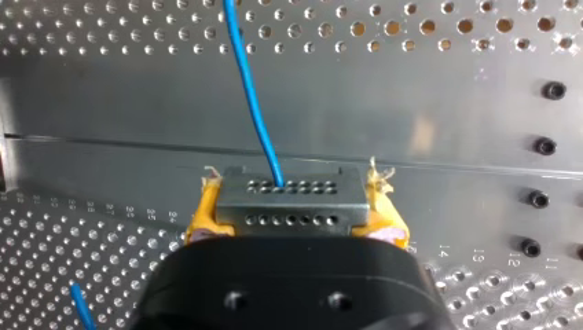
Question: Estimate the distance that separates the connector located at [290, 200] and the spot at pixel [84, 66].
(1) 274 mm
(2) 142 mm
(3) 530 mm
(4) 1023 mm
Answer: 1

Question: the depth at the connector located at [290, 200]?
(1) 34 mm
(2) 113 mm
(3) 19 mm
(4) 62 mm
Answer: 2

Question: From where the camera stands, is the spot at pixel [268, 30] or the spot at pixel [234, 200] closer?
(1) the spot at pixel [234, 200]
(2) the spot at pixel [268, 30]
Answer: 1

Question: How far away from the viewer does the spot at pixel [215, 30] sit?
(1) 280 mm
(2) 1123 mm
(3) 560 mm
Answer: 1

